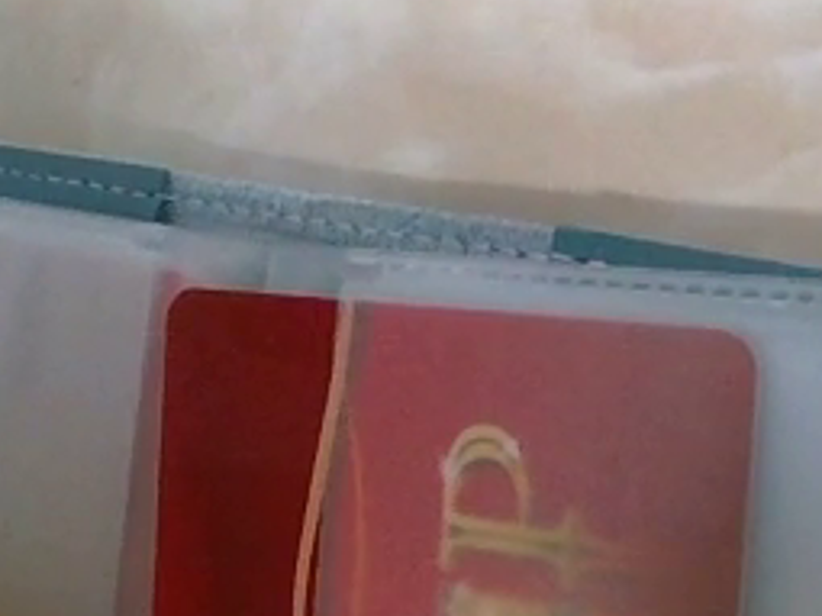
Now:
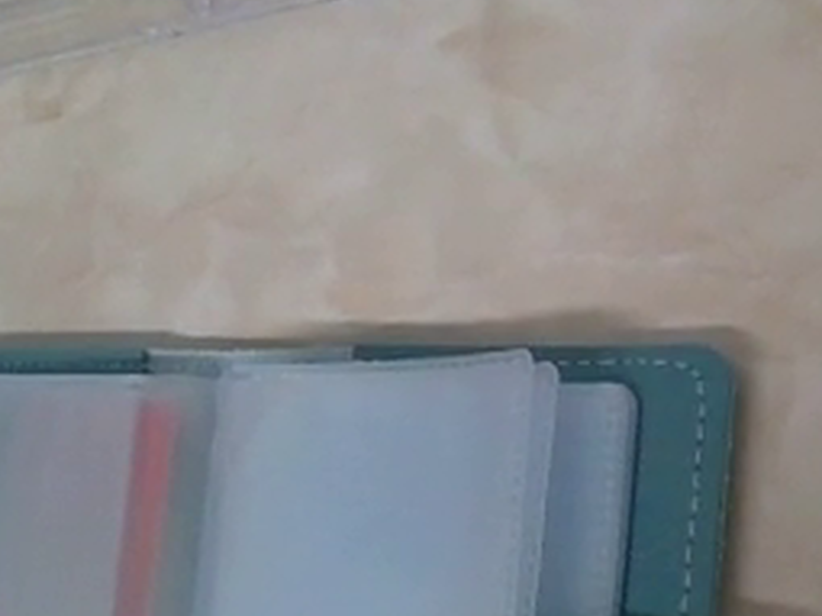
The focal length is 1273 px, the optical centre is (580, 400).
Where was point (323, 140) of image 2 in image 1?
out of view
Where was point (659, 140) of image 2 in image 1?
out of view
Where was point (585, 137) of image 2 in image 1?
out of view
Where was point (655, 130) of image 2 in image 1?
out of view
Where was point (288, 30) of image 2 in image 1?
out of view
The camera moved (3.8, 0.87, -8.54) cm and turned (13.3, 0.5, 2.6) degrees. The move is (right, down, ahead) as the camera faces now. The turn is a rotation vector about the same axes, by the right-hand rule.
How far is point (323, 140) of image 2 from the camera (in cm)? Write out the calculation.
In image 1: out of view, so can't triangulate
Estimated depth ≈ 20.2 cm
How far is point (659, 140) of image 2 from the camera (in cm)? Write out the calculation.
In image 1: out of view, so can't triangulate
Estimated depth ≈ 17.2 cm
